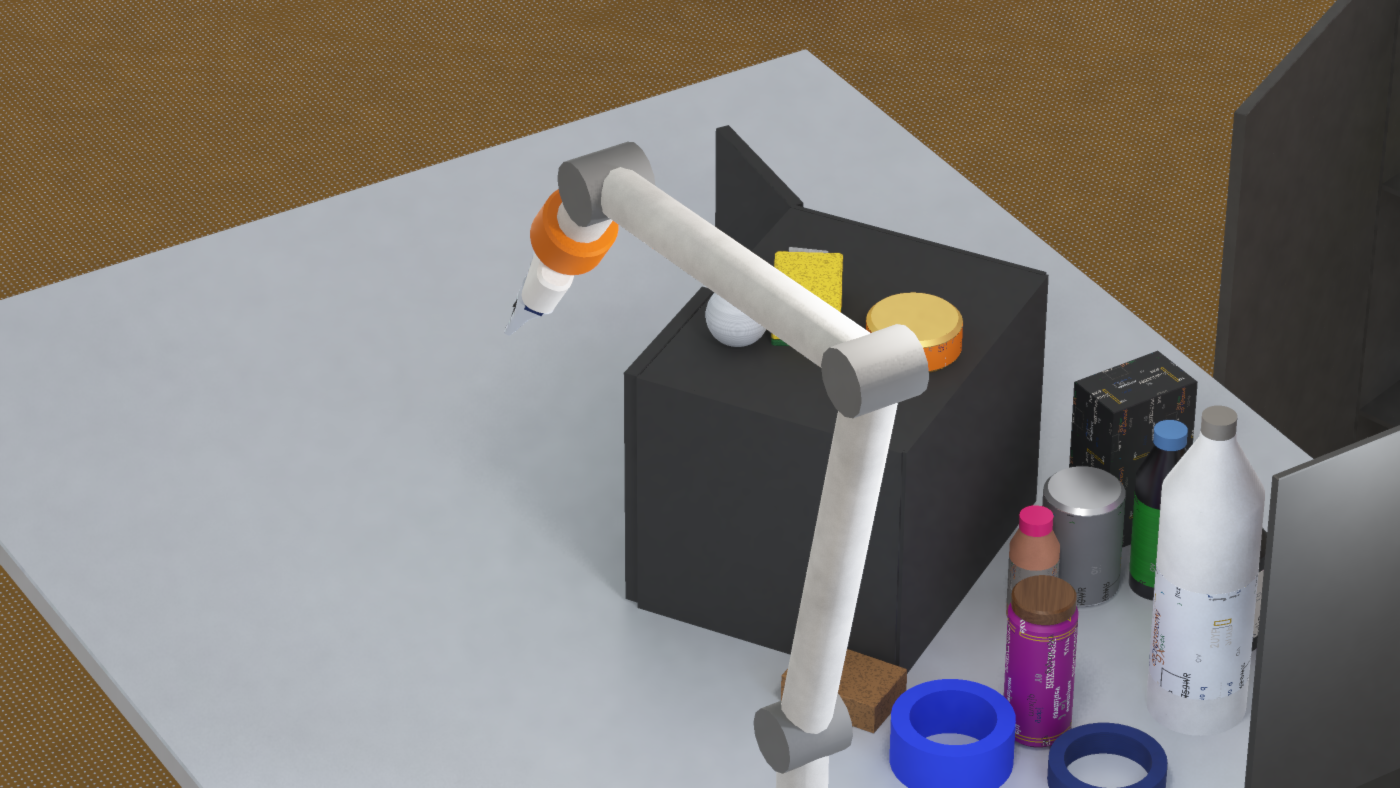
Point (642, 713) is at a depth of 4.10 m.
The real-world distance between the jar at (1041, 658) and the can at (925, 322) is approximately 0.32 m.
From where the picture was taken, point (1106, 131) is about 6.67 m away.
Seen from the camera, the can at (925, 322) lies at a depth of 4.09 m.
